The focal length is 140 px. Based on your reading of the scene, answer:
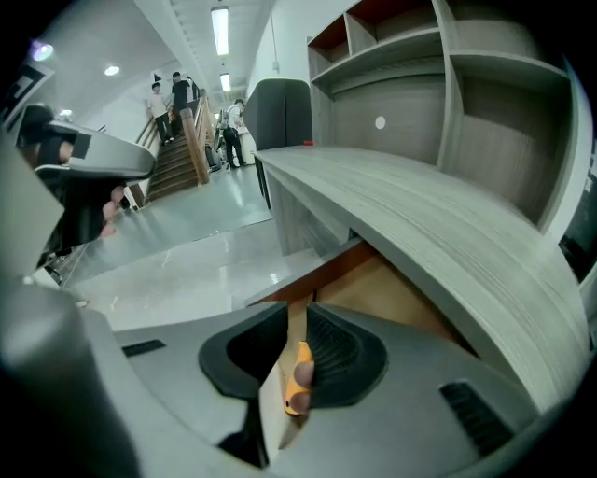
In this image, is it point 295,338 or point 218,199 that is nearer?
point 295,338

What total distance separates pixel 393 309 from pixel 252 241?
0.921 metres

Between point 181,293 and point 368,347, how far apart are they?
1098 mm

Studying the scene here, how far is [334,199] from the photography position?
10.4cm

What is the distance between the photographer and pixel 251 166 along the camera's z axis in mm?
2731

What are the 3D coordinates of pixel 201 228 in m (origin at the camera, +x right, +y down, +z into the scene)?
(-0.702, -0.054, 0.919)

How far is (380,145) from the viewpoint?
1.454 feet

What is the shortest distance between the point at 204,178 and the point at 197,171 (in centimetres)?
17.7

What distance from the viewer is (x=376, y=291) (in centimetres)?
16.7

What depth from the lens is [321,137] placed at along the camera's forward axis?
2.104ft

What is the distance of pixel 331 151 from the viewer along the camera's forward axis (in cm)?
38.7

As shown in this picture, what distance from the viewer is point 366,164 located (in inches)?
8.43

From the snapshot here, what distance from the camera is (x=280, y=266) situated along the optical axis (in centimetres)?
93.7

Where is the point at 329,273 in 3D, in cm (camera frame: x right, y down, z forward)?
(4.3, 5.1, 18.3)

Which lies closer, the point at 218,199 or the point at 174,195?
the point at 218,199

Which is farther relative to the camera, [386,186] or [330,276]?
[330,276]

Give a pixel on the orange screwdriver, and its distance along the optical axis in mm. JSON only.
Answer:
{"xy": [301, 355], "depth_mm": 139}

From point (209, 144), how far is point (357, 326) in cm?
390.6
